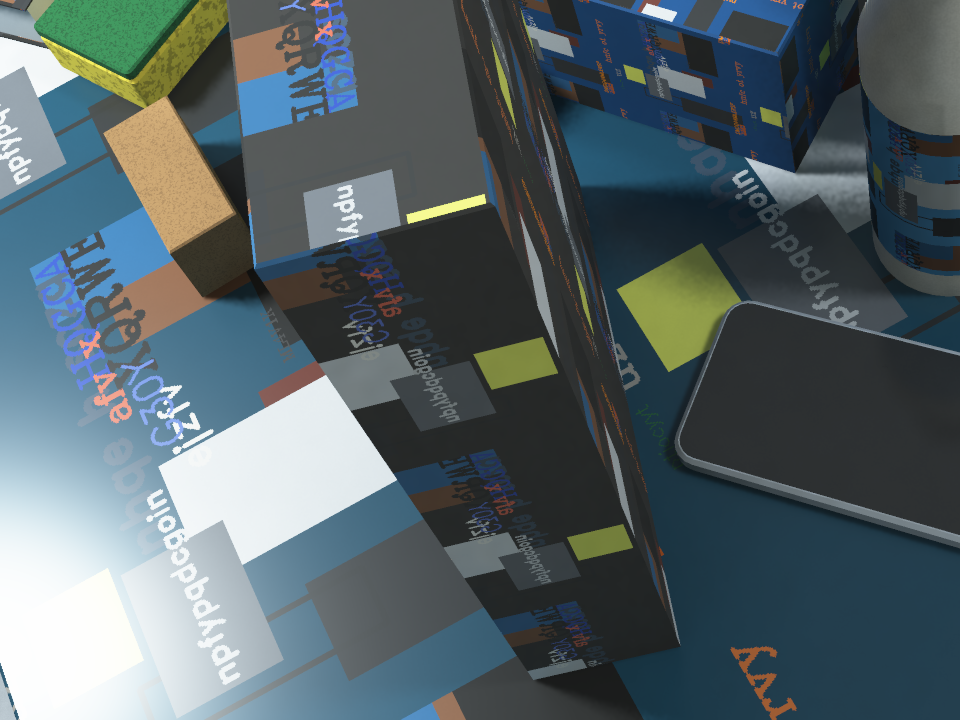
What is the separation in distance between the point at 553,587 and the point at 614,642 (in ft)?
0.195

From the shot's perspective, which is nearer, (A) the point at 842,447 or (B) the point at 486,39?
(B) the point at 486,39

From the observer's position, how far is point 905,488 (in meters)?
0.603

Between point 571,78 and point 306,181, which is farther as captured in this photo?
point 571,78

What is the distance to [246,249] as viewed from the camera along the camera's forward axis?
2.318 ft

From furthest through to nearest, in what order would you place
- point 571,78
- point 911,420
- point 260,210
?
point 571,78
point 911,420
point 260,210

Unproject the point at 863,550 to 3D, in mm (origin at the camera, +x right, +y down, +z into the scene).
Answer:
(130, 65, 605)

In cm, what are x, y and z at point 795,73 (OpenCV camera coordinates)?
(11.3, -10.2, 63.7)

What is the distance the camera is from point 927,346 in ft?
2.050

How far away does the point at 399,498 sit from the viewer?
0.655m

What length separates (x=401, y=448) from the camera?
0.447m

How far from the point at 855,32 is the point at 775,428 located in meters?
0.165

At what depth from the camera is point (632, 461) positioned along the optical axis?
1.947 ft

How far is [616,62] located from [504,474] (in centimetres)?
25.4

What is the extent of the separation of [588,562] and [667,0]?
22.0 cm

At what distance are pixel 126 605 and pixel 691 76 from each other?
28.6 cm

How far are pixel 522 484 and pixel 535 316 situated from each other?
0.086 meters

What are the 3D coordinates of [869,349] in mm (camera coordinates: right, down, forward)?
(137, -4, 629)

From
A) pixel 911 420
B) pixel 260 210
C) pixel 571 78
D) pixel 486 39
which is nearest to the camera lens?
pixel 260 210

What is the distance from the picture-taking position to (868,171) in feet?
2.012

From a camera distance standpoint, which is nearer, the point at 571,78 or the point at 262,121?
the point at 262,121

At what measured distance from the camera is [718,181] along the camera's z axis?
0.685 m

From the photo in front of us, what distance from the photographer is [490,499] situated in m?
0.480
